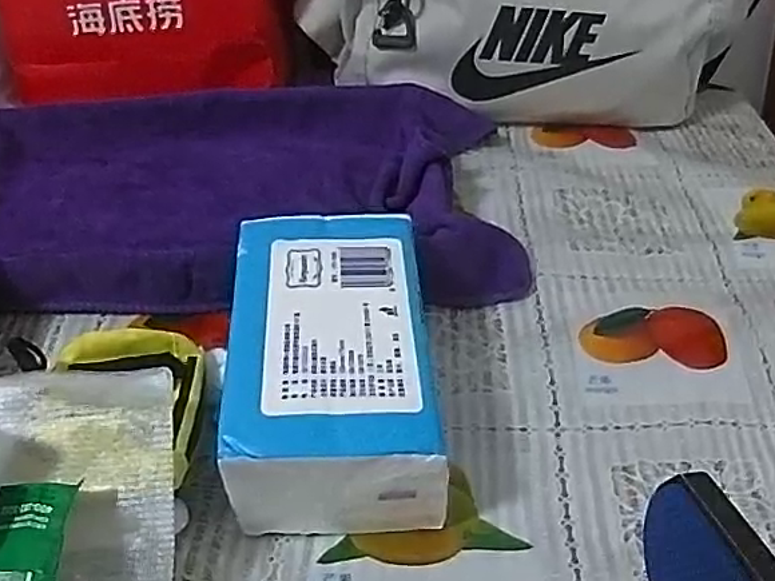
The span of the blue tissue pack from edge to edge is 8.5 centimetres.
The distance between the camera and the purple towel comes out to 55.6 centimetres.
The 3D distance between the blue tissue pack seen at (328, 400) and the purple towel seen at (90, 206) comes to 29.3 centimetres.
